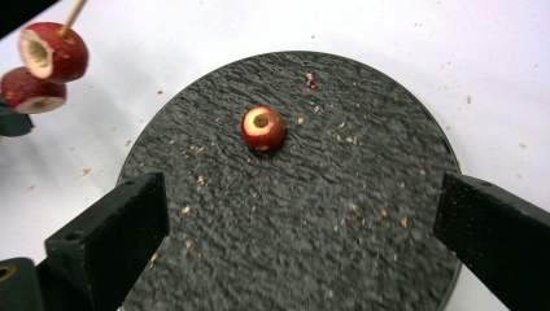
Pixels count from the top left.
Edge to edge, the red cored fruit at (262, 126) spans 2.8 centimetres.
